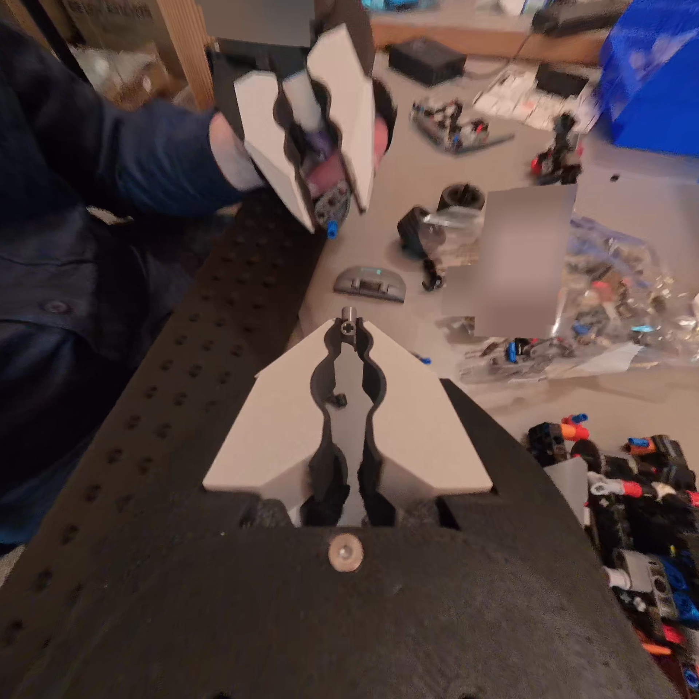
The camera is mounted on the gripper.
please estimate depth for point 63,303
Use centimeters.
23.4 centimeters.
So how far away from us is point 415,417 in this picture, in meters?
0.080 meters.
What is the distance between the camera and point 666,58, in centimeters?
38.4 centimeters.
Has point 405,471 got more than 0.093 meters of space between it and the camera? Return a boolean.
False
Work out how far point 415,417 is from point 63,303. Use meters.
0.296 meters.
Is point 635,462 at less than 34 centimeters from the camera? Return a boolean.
True
